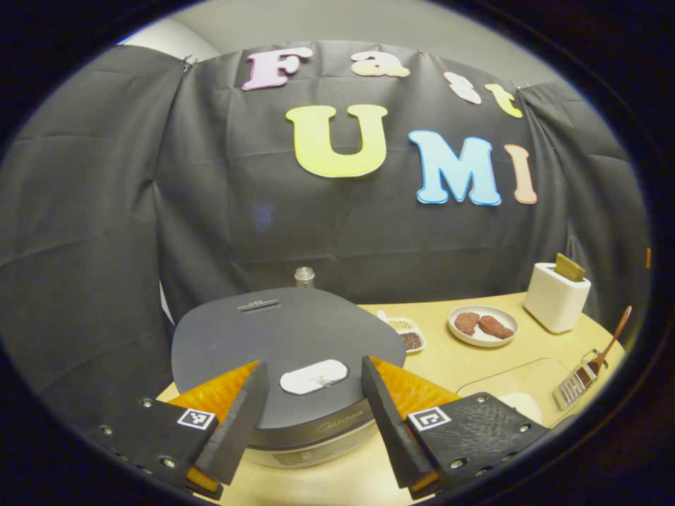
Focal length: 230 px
whats closer to the camera the spot at pixel (436,336) or the spot at pixel (207,351)
Out of the spot at pixel (436,336) and the spot at pixel (207,351), closest to the camera is the spot at pixel (207,351).
i need the depth for the spot at pixel (448,270)
The photo places the spot at pixel (448,270) at a depth of 760 millimeters.
Is the spot at pixel (305,247) out past 2000 millimeters from the camera?
No
